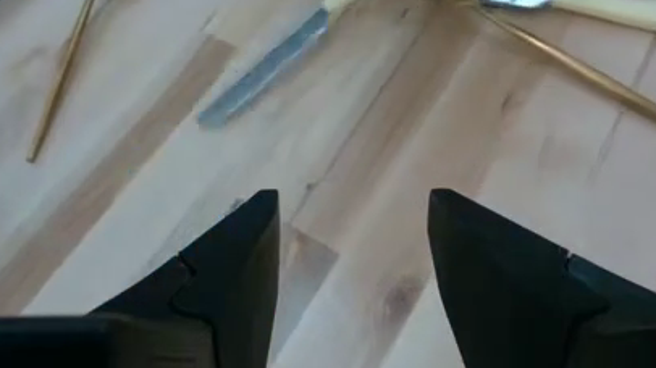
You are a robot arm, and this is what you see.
Query: How far ahead, along the approach direction, is the gold shaft at pixel 55,94 from the gripper fingers? Tell me briefly.
Result: I'd say 24.8 centimetres.
Query: Does the gold shaft at pixel 55,94 lie on the left-hand or right-hand side of the gripper? Tell me briefly.
Result: Going by the photo, left.
